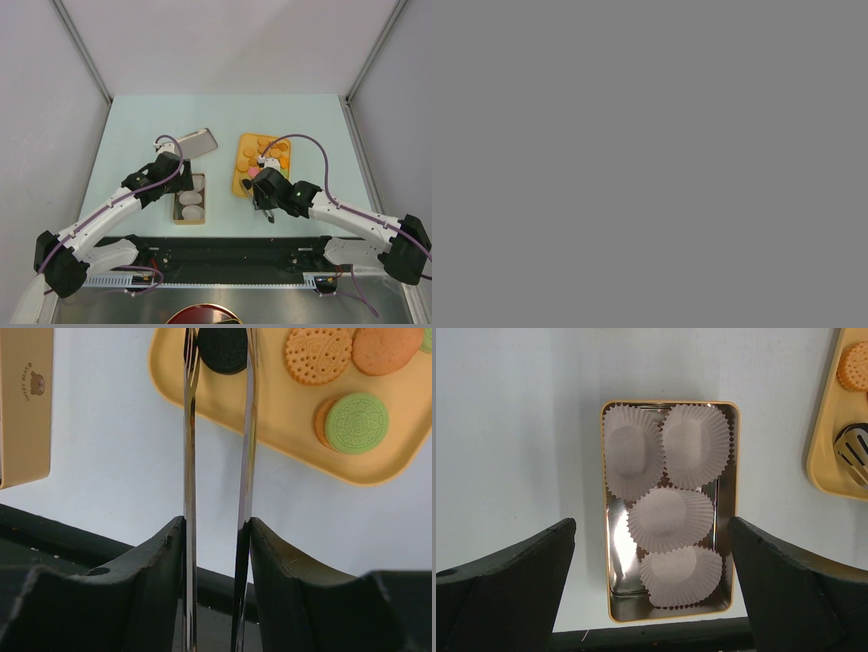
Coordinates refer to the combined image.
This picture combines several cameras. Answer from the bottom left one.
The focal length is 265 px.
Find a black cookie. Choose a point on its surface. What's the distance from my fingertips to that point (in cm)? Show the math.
Where the fingertips would meet: at (216, 521), depth ≈ 14.9 cm
Black cookie: at (222, 349), depth ≈ 19.2 cm
Ahead = object depth − fingertip depth = 19.2 − 14.9 = 4.3 cm
Right of the fingertips ≈ 0.4 cm
Down from the fingertips ≈ -12.1 cm
Straight-line distance = √(ahead² + right² + down²) = √(4.3² + 0.4² + (-12.1)²) = 12.8 cm
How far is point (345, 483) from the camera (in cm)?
22.0
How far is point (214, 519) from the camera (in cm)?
24.9
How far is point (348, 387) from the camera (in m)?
0.199
